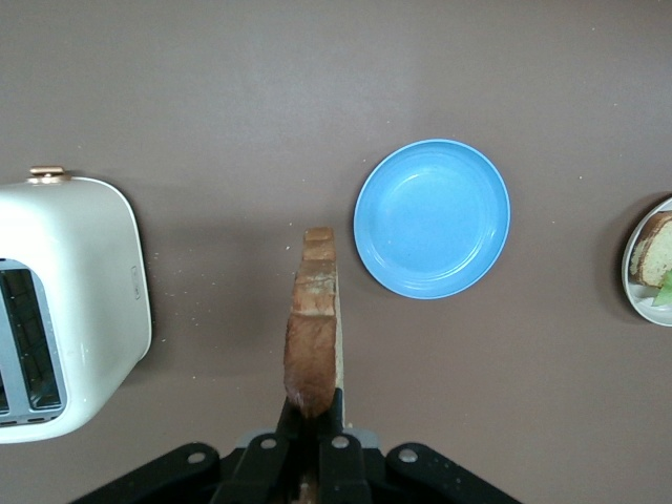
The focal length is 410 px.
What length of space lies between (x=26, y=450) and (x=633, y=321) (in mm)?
867

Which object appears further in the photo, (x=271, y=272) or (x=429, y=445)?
(x=429, y=445)

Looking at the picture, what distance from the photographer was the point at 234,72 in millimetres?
454

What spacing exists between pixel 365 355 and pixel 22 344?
37.9cm

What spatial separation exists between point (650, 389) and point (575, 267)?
0.845ft

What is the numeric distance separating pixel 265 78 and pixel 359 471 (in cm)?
45.0

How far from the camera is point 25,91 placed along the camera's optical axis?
43.3cm

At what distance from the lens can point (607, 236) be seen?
560mm

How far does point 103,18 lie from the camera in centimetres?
42.6

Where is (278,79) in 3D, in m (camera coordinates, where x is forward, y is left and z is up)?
(0.461, 0.070, 0.202)

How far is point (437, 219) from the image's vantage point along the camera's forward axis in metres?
0.52

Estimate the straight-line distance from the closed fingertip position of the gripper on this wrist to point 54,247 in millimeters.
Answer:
283

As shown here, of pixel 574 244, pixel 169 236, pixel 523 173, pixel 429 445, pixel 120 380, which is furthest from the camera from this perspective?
pixel 429 445

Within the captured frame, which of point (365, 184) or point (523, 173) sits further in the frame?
point (523, 173)

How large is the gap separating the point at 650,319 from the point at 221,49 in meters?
0.67

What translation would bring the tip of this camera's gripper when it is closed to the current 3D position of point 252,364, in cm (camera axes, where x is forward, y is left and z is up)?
(37.7, 10.6, -8.2)

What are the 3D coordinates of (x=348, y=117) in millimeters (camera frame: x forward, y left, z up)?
(480, -10, 165)

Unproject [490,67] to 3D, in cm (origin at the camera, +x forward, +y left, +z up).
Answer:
(48.6, -18.2, 22.7)

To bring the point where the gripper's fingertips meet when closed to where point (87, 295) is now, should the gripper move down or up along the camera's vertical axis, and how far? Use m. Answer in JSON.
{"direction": "up", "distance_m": 0.028}

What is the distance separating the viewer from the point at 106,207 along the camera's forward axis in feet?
1.36

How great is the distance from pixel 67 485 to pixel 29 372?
0.998 ft

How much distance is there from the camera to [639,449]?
660mm

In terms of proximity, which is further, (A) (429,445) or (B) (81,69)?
(A) (429,445)

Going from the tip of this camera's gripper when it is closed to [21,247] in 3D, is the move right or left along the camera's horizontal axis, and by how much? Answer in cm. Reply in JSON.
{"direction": "left", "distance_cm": 24.1}

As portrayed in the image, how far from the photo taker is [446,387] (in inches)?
23.12

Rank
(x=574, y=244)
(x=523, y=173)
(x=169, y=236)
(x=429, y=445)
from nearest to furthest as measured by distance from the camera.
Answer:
1. (x=169, y=236)
2. (x=523, y=173)
3. (x=574, y=244)
4. (x=429, y=445)

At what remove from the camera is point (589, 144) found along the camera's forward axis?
52.4cm
